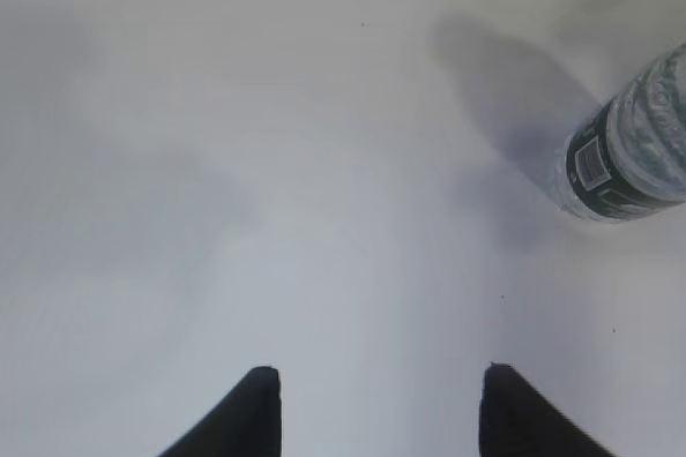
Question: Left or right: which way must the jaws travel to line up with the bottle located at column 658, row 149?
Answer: right

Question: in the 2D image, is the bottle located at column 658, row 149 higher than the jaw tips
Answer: yes

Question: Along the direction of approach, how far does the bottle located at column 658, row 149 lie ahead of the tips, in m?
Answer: 0.124 m

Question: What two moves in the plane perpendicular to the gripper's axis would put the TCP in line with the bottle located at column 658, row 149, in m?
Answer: right 0.110 m / up 0.032 m

